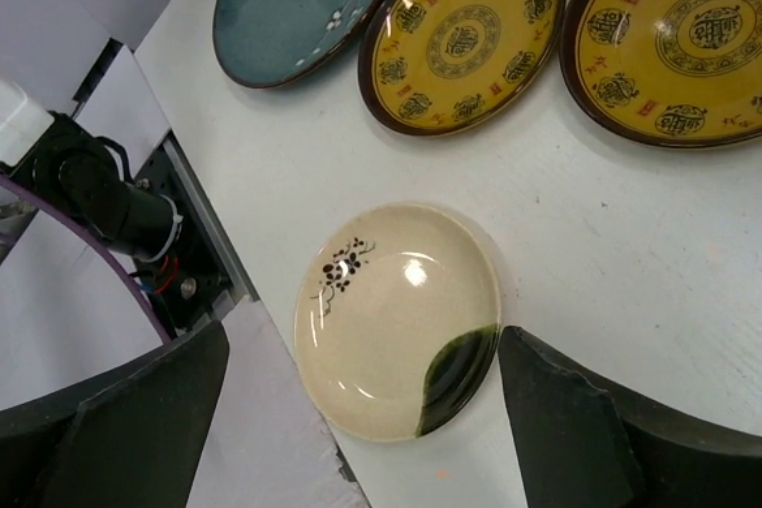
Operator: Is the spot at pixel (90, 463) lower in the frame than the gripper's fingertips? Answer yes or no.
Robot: Yes
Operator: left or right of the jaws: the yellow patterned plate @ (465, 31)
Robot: Right
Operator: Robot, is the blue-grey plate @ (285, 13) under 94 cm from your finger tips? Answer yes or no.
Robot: Yes
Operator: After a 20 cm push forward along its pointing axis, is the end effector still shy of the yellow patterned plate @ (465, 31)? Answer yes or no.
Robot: Yes
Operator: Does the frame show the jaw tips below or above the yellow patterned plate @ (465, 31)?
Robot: Below
